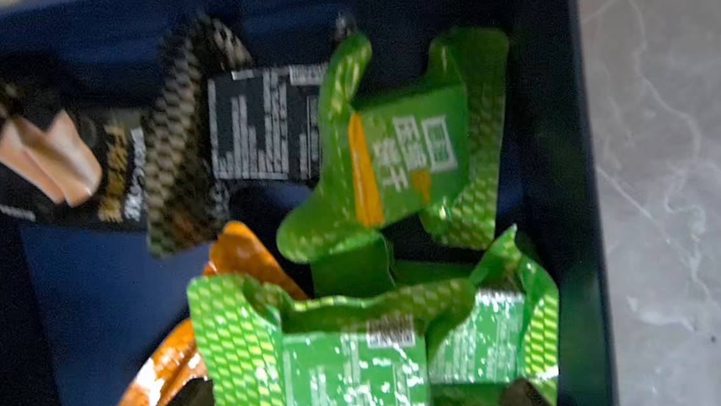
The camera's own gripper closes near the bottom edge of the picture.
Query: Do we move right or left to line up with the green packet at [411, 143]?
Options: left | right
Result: right
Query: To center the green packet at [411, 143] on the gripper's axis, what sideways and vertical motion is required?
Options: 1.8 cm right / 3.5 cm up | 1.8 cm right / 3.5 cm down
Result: 1.8 cm right / 3.5 cm up
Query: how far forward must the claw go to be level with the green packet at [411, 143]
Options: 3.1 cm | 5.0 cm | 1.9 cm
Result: 5.0 cm
